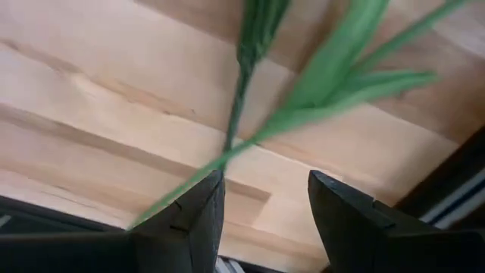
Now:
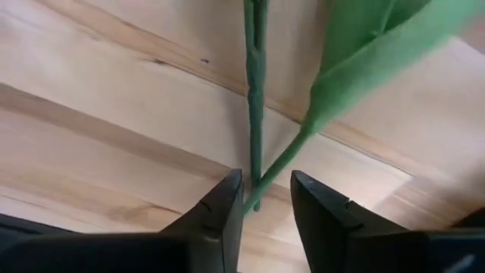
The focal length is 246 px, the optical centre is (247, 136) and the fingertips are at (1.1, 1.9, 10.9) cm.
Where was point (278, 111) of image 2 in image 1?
[240, 138]
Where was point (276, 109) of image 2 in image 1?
[238, 136]
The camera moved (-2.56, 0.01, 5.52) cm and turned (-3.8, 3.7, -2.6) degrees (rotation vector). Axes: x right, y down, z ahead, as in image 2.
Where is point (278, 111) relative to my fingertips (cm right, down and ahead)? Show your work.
Same point in image 1: (240, 138)
Lens distortion: small
Without the rotation = (240, 138) rotated by (3.8, -3.7, 2.6) degrees = (224, 121)
Parallax in x = 224 - 278 = -54 px
Pixels from centre = 224 - 247 = -23 px
Depth = (focal length × move right - pixels from centre × move ahead) / parallax = (246 × (-2.56) - (-23) × 5.52) / (-54) = (-629.76 - (-126.96)) / (-54) = -502.8 / (-54) = 9.3 cm
Right of the camera = (x - centre x) × depth / focal length = (278 - 247) × 9.3 / 246 = 1.2 cm
Down from the camera = (y - centre y) × depth / focal length = (111 - 136) × 9.3 / 246 = -0.9 cm
From the fingertips = (right, down, depth) - fingertips = (1.2, -0.9, 9.3) - (1.1, 1.9, 10.9) = (0.1, -2.8, -1.6) cm
Between the fingers? no
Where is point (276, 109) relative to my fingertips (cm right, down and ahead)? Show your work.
Same point in image 1: (238, 136)
Lens distortion: small
Without the rotation = (238, 136) rotated by (3.8, -3.7, 2.6) degrees = (222, 119)
Parallax in x = 222 - 276 = -54 px
Pixels from centre = 222 - 247 = -25 px
Depth = (focal length × move right - pixels from centre × move ahead) / parallax = (246 × (-2.56) - (-25) × 5.52) / (-54) = (-629.76 - (-138)) / (-54) = -491.76 / (-54) = 9.1 cm
Right of the camera = (x - centre x) × depth / focal length = (276 - 247) × 9.1 / 246 = 1.1 cm
Down from the camera = (y - centre y) × depth / focal length = (109 - 136) × 9.1 / 246 = -1.0 cm
From the fingertips = (right, down, depth) - fingertips = (1.1, -1.0, 9.1) - (1.1, 1.9, 10.9) = (0.0, -2.9, -1.8) cm
Between the fingers? no
